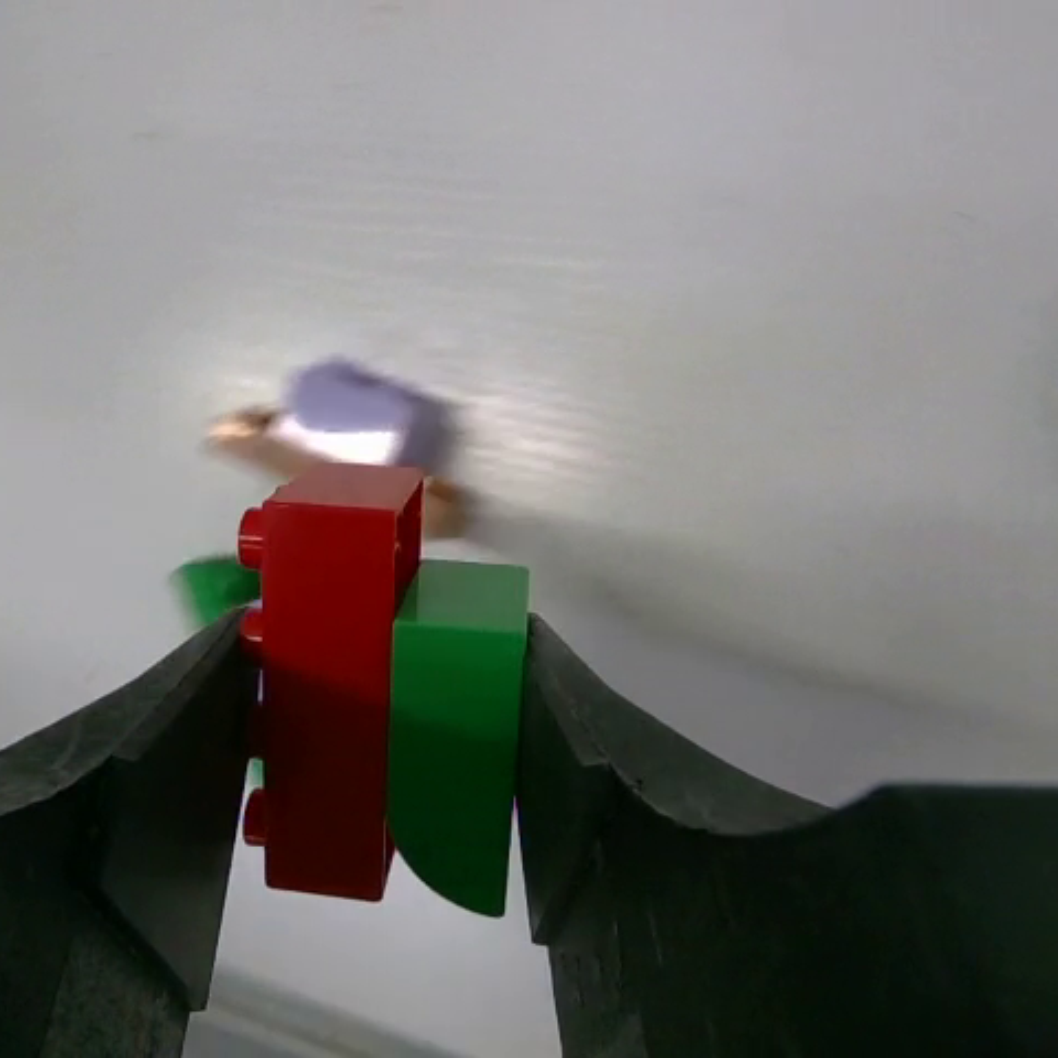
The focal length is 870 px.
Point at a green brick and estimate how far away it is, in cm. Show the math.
Location: (461, 726)
Endpoints: (439, 893), (466, 564)
Size in the image = sqrt((466 - 439)^2 + (893 - 564)^2) = 330 px
Real size ≈ 5.1 cm
Depth = focal length * real size / size in the image = 870 * 5.1 / 330 = 13.4 cm
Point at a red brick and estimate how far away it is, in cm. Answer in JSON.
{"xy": [327, 684], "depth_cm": 12.7}
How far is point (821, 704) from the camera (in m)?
0.208
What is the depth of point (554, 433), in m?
0.224
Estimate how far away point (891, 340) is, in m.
0.202
